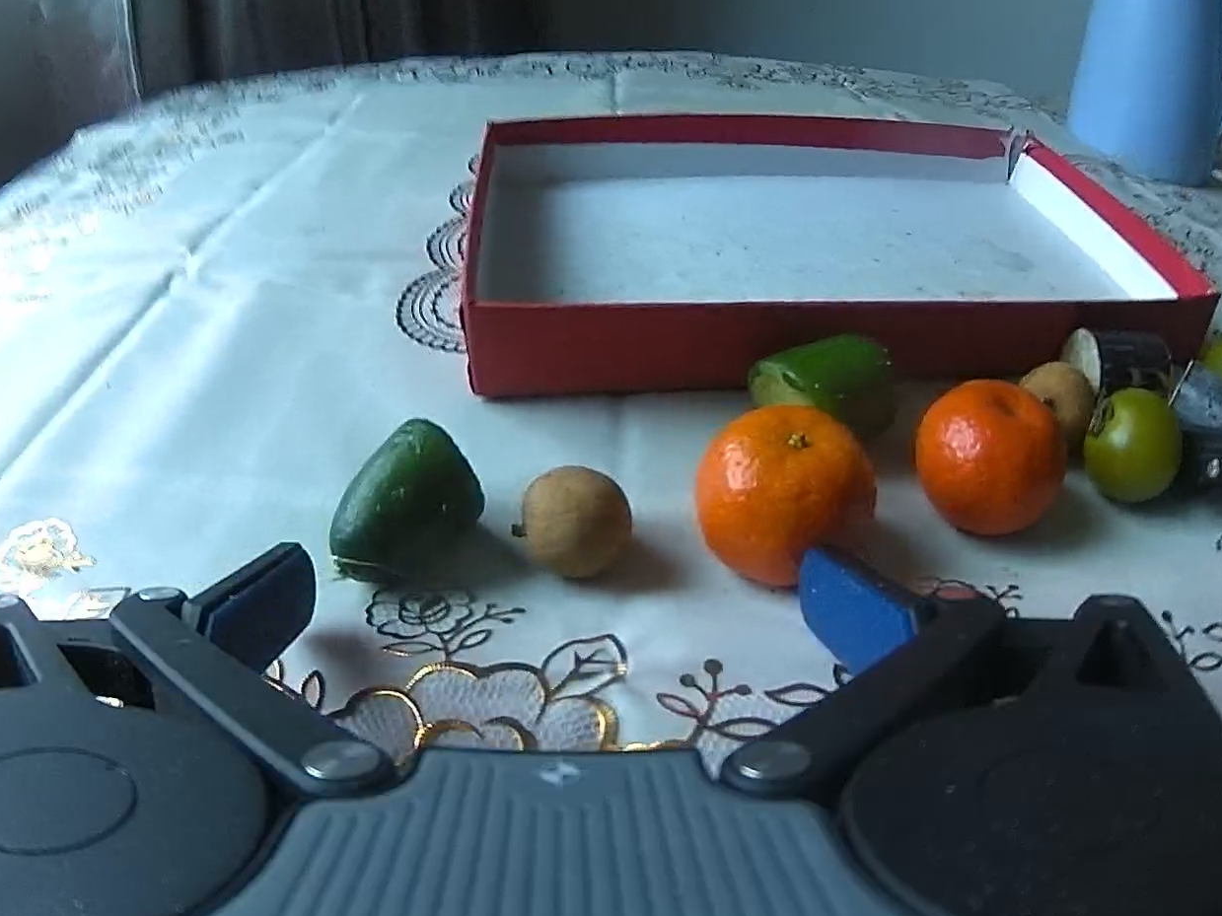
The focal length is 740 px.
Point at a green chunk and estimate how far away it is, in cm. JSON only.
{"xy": [838, 375], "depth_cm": 18.7}
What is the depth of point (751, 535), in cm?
15.1
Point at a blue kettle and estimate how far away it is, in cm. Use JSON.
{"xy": [1151, 86], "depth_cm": 41.8}
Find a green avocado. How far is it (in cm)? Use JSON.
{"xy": [411, 500], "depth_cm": 16.1}
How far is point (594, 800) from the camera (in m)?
0.056
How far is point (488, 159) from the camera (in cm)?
33.1
